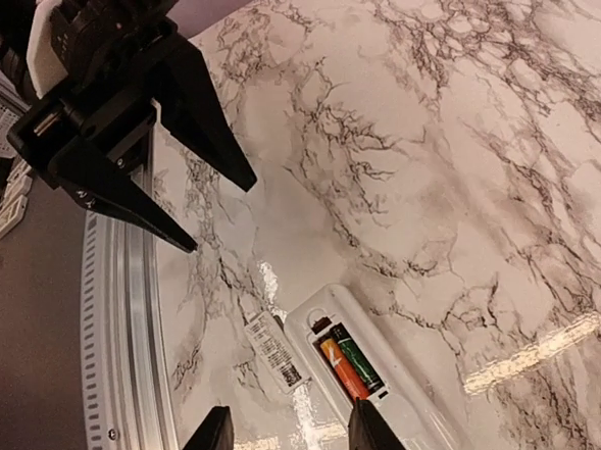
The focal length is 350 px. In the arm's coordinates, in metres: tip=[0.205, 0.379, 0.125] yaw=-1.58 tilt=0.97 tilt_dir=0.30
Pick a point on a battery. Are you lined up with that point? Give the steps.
Battery: at (350, 349)
Going straight down, the gripper lands at: (359, 406)
Error right in the picture ≈ -0.004 m
Error up in the picture ≈ 0.033 m
Picture right, in the arm's axes = (cos(yaw), sin(yaw)) = (cos(-1.58), sin(-1.58)) = (-0.009, -1.000)
Picture up, in the arm's axes = (-sin(yaw), cos(yaw)) = (1.000, -0.009)
Move = error right × picture right + error up × picture up = -0.004 × (-0.009, -1.000) + 0.033 × (1.000, -0.009) = (0.033, 0.004) m
Goal = tip + move = (0.205, 0.379) + (0.033, 0.004) = (0.238, 0.383) m
Distance to move = √(0.033² + 0.004²) = 0.033 m
Lined up (within 0.02 m)? 0.033 ≥ 0.02, so no
